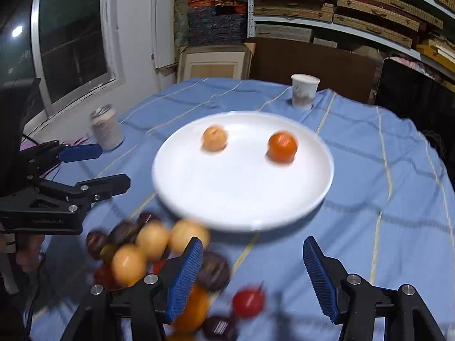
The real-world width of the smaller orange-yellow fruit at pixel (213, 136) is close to 0.042 meters.
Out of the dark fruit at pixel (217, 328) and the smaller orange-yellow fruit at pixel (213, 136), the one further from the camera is the smaller orange-yellow fruit.
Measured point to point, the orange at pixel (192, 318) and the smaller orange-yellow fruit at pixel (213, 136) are 0.257 meters apart.
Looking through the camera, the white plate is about 0.265 meters away.
